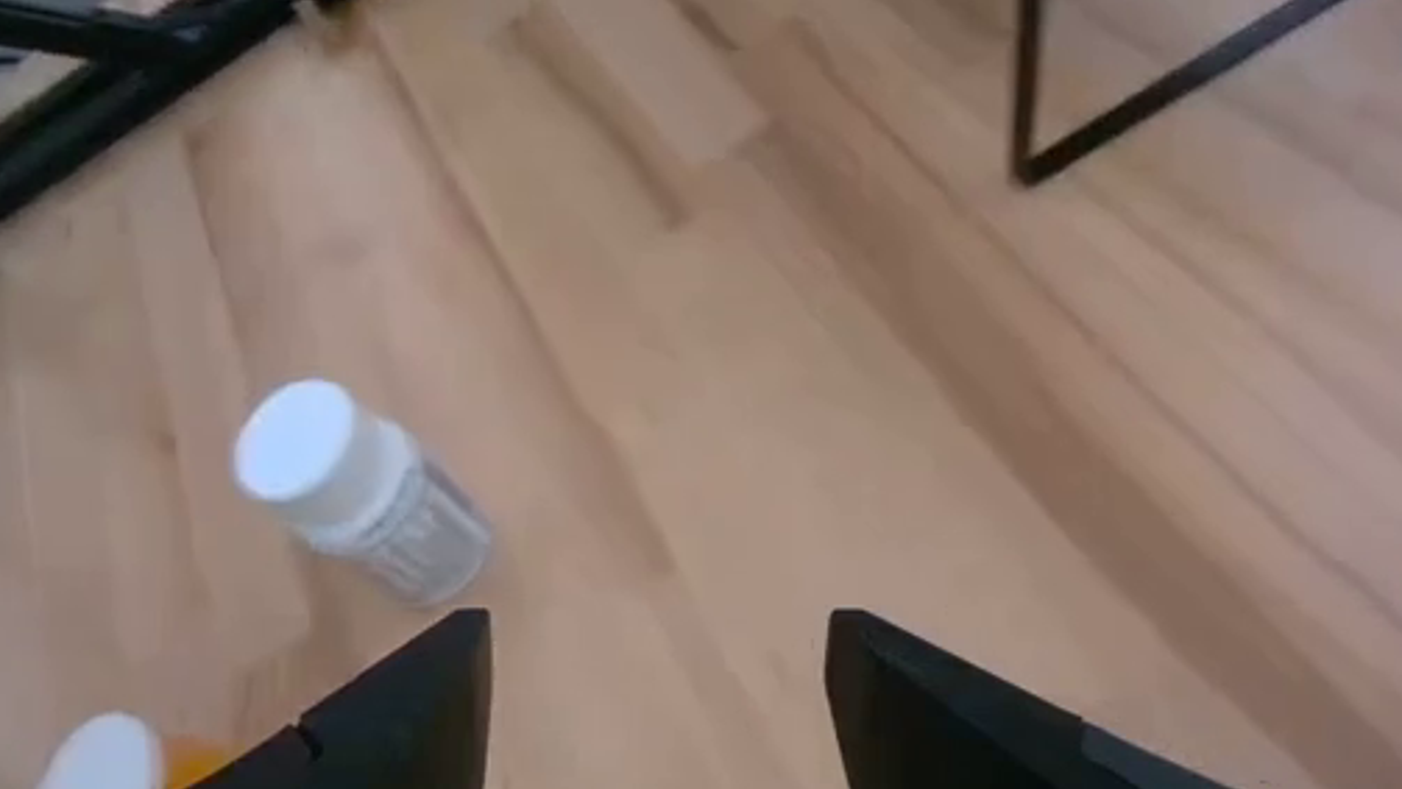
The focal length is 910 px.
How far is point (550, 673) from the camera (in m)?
0.323
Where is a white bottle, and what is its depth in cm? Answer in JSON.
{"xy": [327, 458], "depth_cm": 27.6}
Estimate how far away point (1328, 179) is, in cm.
30.1
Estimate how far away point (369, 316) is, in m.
0.435
